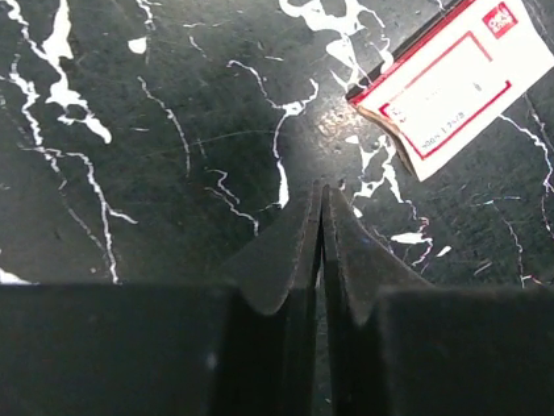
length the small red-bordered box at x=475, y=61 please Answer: around 6.4 centimetres
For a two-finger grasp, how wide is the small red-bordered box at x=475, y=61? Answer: around 4.1 centimetres
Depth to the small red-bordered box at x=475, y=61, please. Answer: around 18.3 centimetres
